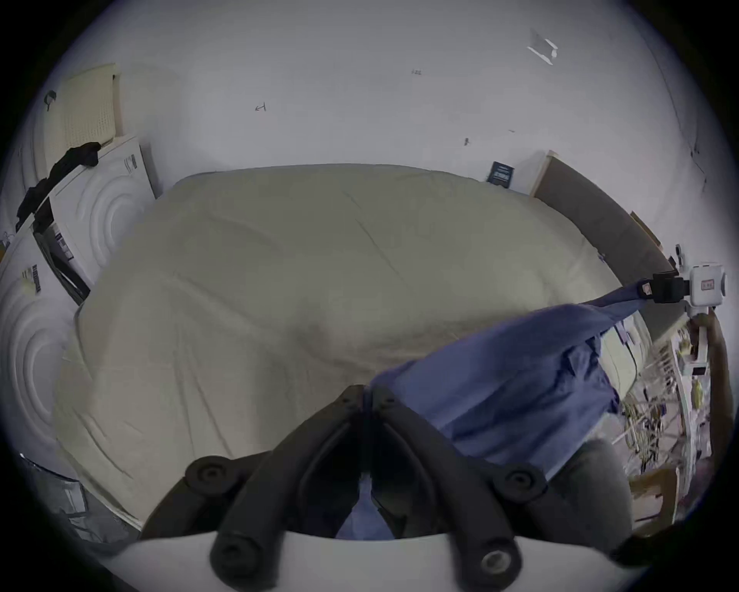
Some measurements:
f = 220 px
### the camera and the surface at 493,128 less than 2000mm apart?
yes

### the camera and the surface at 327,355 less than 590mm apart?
yes

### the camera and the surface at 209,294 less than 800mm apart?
yes

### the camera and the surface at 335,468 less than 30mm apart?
no

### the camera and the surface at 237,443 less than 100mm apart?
no

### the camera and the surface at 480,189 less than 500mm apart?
no

